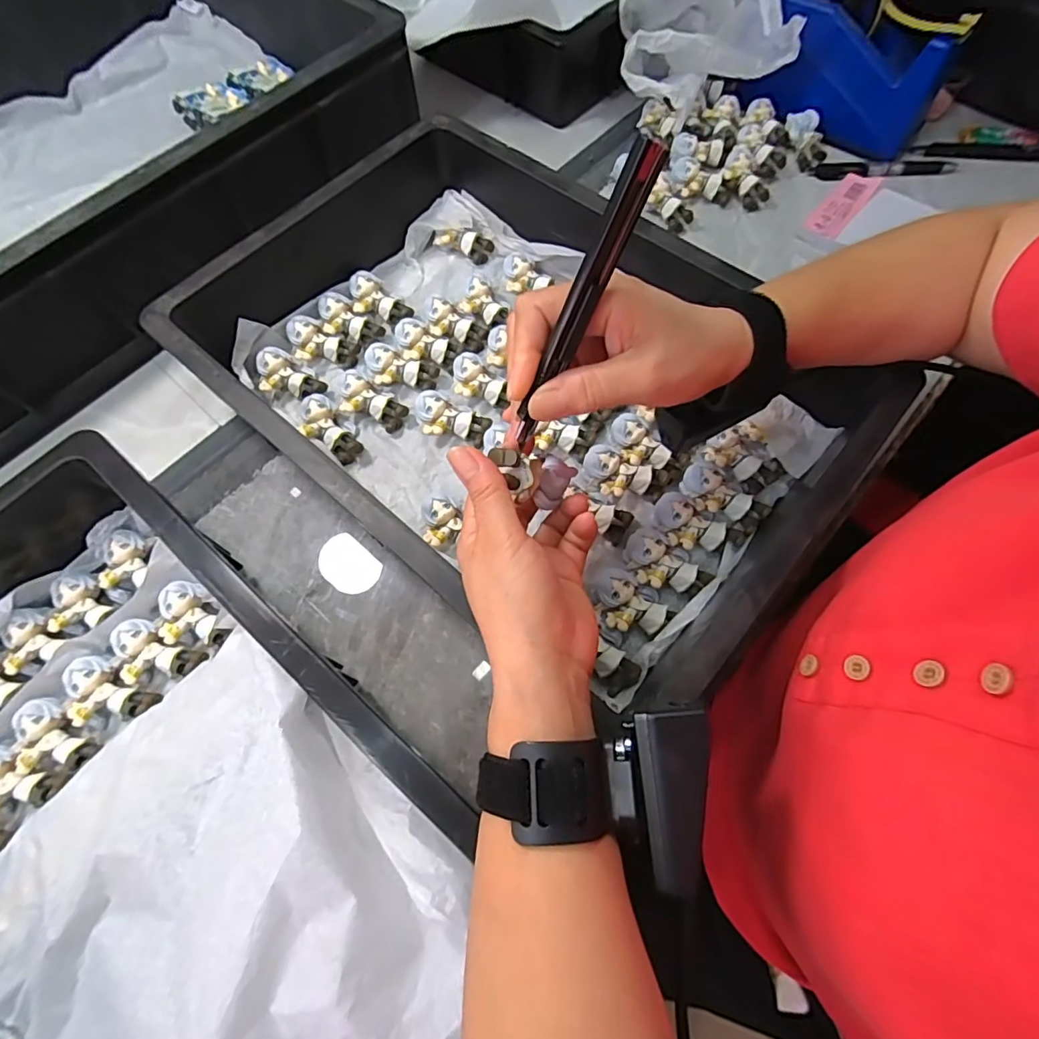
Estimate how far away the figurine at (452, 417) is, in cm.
43.0
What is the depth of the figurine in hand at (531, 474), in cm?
29.4
